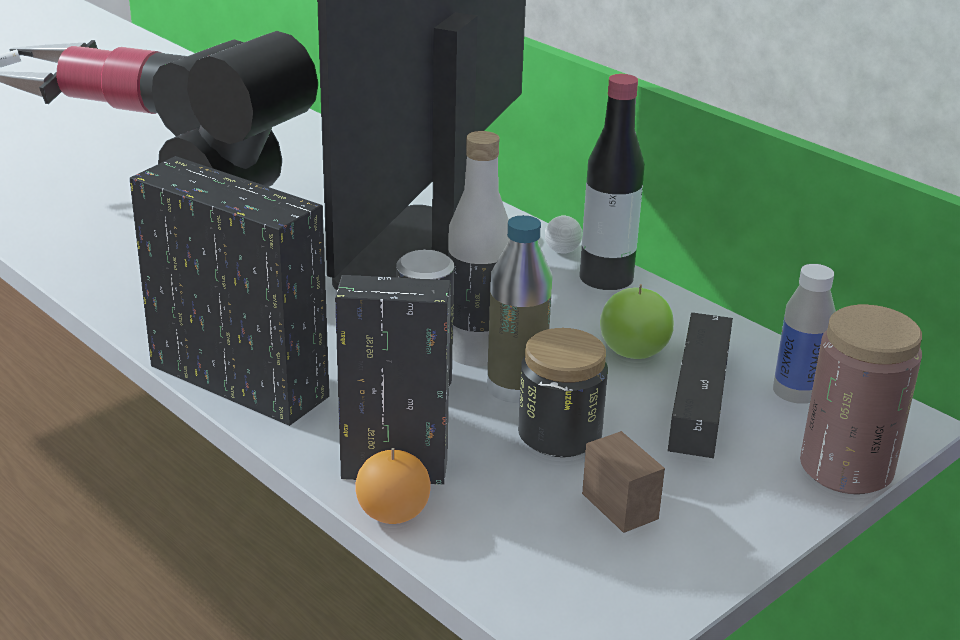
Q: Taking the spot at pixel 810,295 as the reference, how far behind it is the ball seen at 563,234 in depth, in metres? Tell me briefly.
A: Just about 0.27 metres.
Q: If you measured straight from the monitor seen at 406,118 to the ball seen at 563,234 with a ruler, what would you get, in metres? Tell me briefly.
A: Around 0.26 metres, point to point.
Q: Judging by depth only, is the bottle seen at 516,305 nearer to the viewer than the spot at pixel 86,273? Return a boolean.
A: True
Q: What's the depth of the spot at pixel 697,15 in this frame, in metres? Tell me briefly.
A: Looks like 3.66 metres.
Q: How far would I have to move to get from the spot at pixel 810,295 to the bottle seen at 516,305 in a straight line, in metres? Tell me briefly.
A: I get 0.27 metres.
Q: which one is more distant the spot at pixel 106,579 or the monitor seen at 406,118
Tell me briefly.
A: The spot at pixel 106,579, I'd say.
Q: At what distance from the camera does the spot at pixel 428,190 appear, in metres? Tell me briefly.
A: Estimated at 1.68 metres.
